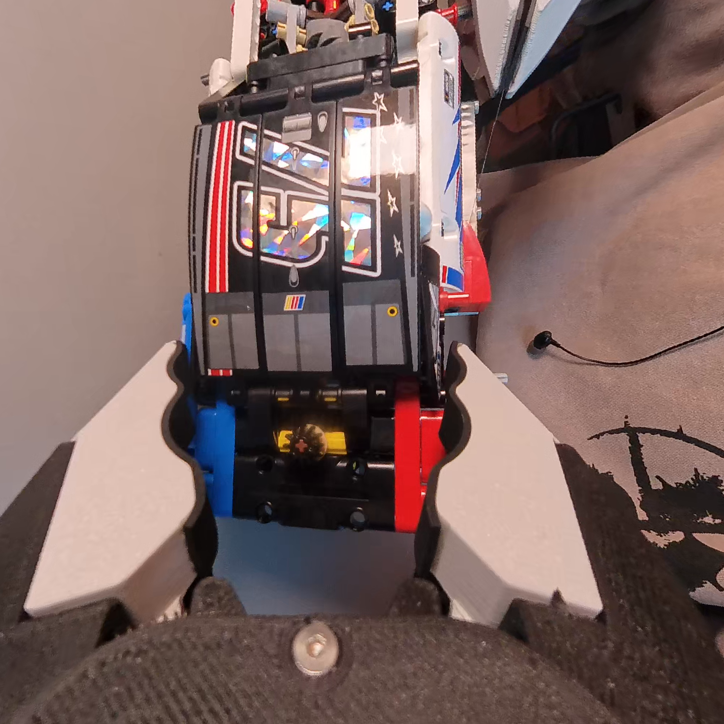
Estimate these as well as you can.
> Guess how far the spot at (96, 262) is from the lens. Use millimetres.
155 millimetres.
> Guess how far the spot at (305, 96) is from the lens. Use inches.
5.1 inches.
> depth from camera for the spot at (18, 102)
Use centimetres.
14.4 centimetres.
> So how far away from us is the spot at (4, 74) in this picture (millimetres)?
143 millimetres.
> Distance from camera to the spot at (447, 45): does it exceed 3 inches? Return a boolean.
True
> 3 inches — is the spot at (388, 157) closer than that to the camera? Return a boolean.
False
